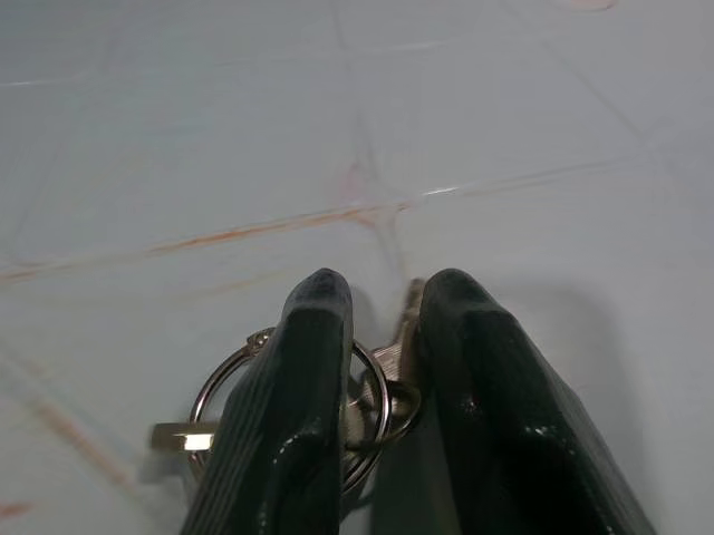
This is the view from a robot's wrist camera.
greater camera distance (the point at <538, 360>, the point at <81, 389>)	point at <81, 389>
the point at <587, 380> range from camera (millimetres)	97
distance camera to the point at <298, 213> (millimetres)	132
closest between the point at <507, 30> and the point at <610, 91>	point at <610, 91>
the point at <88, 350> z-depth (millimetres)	104
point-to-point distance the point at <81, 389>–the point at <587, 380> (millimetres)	111
